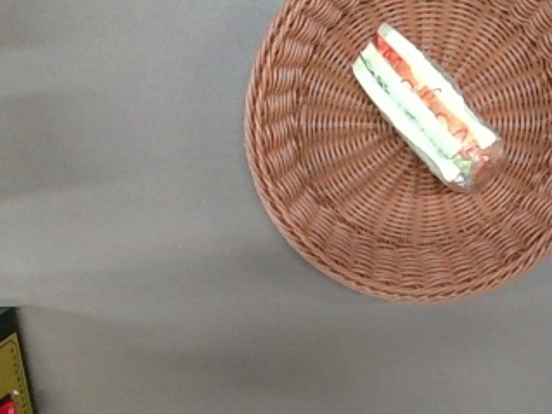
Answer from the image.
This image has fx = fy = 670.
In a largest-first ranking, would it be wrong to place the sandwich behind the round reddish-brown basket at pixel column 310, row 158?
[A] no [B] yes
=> [A] no
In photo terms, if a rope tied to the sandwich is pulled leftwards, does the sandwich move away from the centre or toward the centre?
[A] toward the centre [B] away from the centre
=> [A] toward the centre
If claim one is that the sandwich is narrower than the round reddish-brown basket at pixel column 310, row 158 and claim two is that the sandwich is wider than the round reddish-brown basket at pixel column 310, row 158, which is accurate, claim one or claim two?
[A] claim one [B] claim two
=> [A] claim one
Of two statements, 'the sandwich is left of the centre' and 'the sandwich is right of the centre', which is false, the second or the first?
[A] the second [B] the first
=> [B] the first
